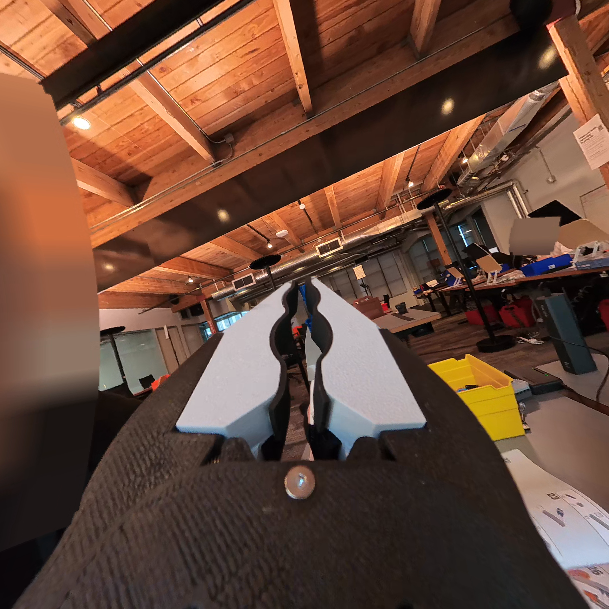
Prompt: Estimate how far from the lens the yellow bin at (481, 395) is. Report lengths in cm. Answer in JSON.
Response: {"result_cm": 45.1}

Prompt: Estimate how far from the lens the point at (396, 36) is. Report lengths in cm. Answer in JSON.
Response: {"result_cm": 263.7}

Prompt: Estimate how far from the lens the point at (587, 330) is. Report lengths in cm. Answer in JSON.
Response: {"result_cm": 243.7}

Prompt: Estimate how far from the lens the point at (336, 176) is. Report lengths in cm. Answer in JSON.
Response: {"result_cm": 293.9}

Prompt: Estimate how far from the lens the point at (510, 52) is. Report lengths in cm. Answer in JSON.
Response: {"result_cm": 250.1}

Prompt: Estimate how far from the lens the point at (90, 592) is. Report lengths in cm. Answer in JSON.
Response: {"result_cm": 3.8}

